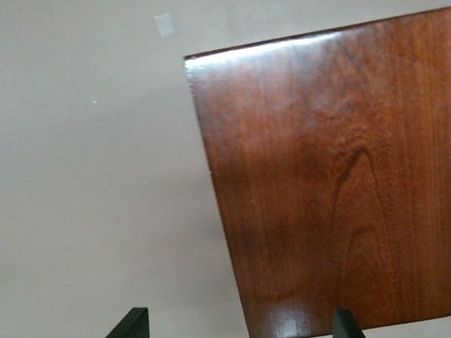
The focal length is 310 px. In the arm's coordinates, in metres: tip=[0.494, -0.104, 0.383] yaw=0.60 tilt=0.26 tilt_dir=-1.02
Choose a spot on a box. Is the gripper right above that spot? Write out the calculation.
Box: at (340, 178)
Spot straight below the gripper: (253, 199)
Offset right in the image ≈ 0.091 m
Offset up in the image ≈ 0.021 m
Image right, in the arm's axes = (cos(yaw), sin(yaw)) = (cos(0.60), sin(0.60)) = (0.825, 0.565)
Image up, in the arm's axes = (-sin(yaw), cos(yaw)) = (-0.565, 0.825)
Move = offset right × image right + offset up × image up = 0.091 × (0.825, 0.565) + 0.021 × (-0.565, 0.825) = (0.063, 0.069) m
New position = tip + move = (0.494, -0.104) + (0.063, 0.069) = (0.557, -0.035) m
Distance to move = √(0.063² + 0.069²) = 0.093 m
Lined up (within 0.02 m)? 0.093 ≥ 0.02, so no
